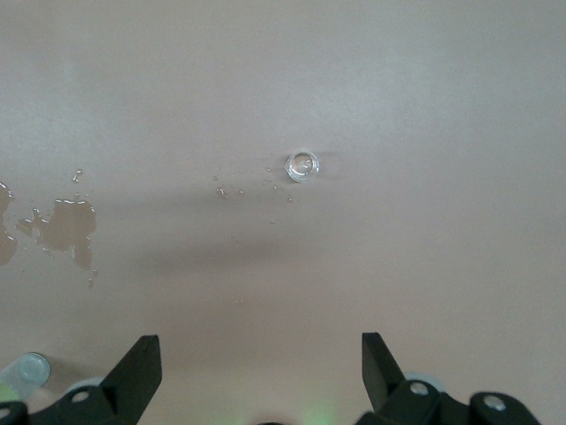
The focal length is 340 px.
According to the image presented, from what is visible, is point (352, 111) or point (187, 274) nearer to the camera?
point (352, 111)

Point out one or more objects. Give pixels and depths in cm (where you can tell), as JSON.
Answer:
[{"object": "tiny clear glass cup", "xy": [302, 166]}, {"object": "tall yellow-green bottle", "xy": [27, 367], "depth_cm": 67.3}]

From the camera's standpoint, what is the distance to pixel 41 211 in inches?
24.83

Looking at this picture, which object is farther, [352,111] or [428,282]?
[428,282]

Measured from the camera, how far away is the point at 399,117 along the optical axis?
584 mm

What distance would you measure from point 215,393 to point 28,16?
0.763 m

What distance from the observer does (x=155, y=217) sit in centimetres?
62.8

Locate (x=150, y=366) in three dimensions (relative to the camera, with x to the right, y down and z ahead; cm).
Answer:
(-5.5, 6.2, 13.8)

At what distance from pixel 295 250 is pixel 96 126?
41.6cm

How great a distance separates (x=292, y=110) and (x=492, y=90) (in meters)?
0.339

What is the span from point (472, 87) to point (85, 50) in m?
0.655

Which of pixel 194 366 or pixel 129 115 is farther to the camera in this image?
pixel 194 366

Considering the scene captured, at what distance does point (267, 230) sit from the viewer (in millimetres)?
629

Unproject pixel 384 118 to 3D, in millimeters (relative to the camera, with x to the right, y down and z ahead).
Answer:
(170, -164, 585)

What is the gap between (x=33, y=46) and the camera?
571 mm

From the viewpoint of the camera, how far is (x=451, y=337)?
66.6cm

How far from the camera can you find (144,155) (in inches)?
23.82

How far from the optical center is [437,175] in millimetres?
603
